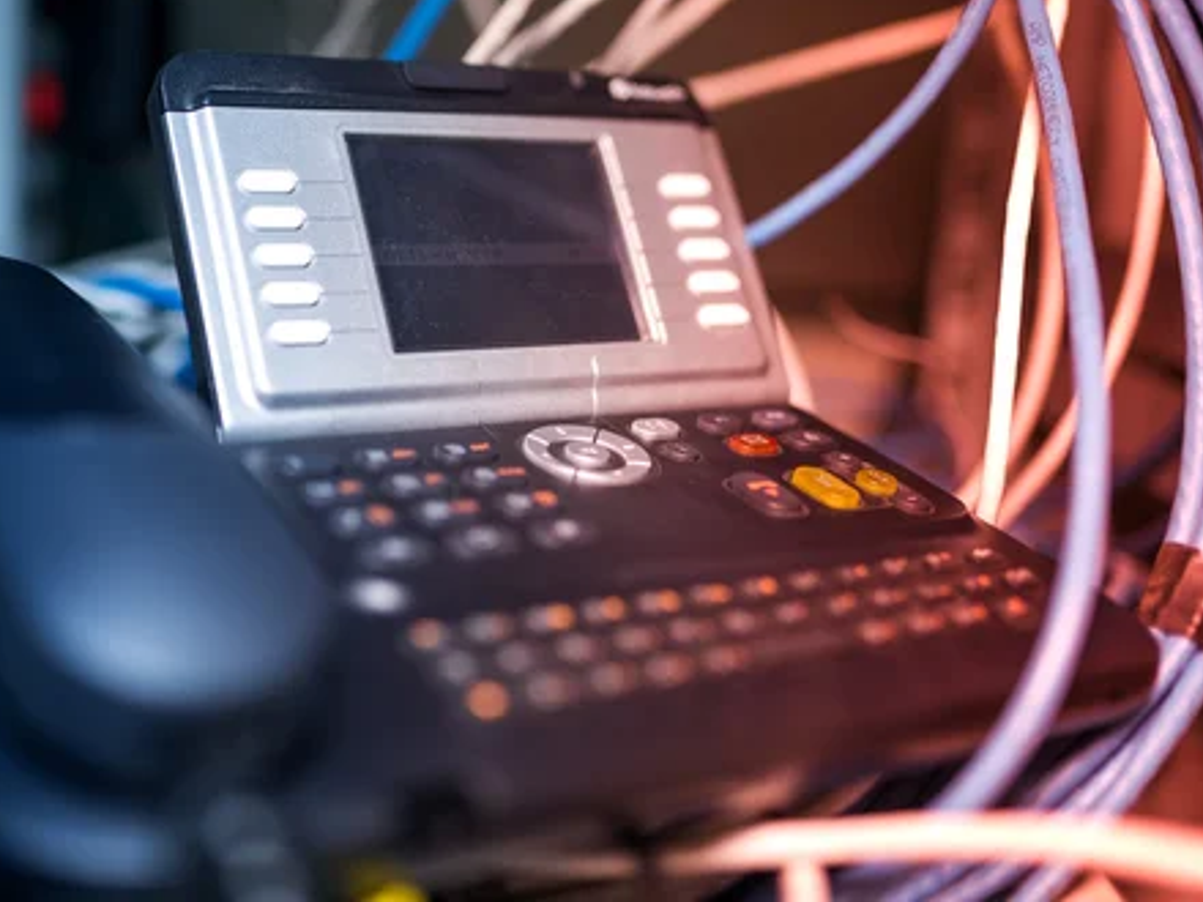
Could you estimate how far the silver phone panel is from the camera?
443 millimeters

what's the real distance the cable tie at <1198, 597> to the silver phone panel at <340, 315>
226 millimeters

